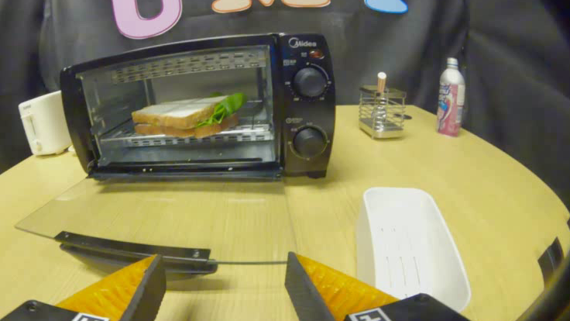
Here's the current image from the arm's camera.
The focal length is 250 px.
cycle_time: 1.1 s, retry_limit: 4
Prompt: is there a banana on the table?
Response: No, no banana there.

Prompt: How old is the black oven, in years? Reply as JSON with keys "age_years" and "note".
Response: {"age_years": null, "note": "can't tell from a photo"}

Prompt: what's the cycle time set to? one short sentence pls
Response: The cycle time is 1.1 s.

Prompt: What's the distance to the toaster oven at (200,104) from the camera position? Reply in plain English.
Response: Measured from the camera, the toaster oven at (200,104) is 30.9 centimeters away.

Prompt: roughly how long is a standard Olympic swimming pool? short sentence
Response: An Olympic pool is 50 metres long.

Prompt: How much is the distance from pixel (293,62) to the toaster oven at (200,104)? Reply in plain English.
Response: A straight line from pixel (293,62) to the toaster oven at (200,104) would be 13.9 centimeters long.

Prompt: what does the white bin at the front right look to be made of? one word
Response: Plastic

